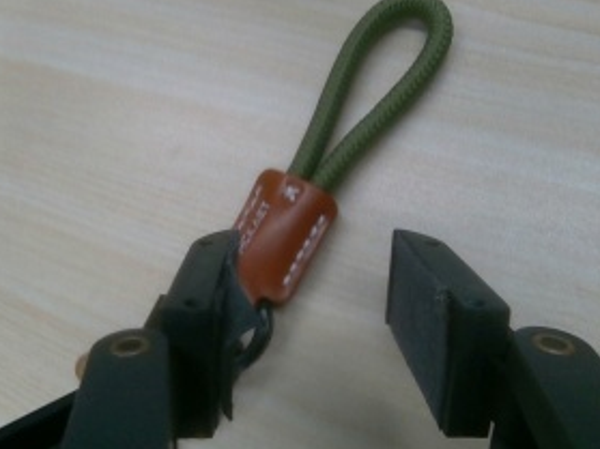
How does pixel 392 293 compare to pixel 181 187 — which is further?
pixel 181 187

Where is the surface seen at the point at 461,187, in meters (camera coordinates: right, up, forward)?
(0.045, 0.010, 0.134)

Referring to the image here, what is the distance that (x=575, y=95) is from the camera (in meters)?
0.134

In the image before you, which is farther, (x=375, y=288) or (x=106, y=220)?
(x=106, y=220)

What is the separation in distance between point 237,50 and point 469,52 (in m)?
0.074

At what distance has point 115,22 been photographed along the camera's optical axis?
0.171 m

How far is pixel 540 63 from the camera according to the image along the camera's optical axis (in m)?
0.138

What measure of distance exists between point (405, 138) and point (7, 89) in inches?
5.94

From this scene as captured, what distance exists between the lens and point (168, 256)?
147 mm

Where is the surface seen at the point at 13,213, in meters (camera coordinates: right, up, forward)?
(-0.103, 0.004, 0.162)

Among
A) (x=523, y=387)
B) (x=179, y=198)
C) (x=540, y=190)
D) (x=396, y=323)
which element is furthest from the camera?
(x=179, y=198)

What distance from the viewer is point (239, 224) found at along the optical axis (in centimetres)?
13.7

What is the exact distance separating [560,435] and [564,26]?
125mm

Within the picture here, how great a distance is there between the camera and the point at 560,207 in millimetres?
128

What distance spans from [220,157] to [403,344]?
0.086m

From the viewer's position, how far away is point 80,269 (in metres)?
0.152

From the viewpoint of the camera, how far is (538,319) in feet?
0.405

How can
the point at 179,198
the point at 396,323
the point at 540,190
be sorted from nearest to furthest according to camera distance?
the point at 396,323, the point at 540,190, the point at 179,198

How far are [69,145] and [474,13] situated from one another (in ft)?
0.461

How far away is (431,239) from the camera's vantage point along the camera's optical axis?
3.81 inches

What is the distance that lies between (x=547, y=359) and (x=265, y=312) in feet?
0.264

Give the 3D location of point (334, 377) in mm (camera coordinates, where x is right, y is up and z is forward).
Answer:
(9, -42, 130)

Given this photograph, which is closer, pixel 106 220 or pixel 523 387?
pixel 523 387
